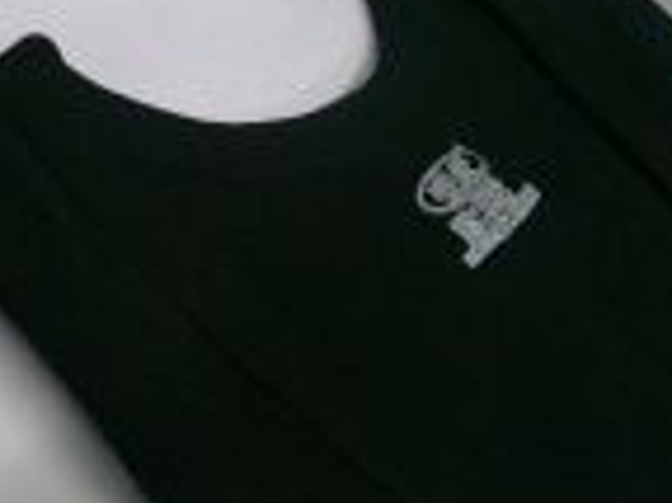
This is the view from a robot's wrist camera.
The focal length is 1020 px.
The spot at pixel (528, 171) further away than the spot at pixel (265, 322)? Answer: Yep.
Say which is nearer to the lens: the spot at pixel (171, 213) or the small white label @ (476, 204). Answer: spot at pixel (171, 213)
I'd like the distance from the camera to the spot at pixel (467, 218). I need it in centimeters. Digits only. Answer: 23.8
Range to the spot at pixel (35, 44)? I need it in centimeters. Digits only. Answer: 20.6
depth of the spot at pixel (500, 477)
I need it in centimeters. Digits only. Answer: 20.5
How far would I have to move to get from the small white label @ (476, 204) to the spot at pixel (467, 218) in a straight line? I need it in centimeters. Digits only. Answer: 0.5
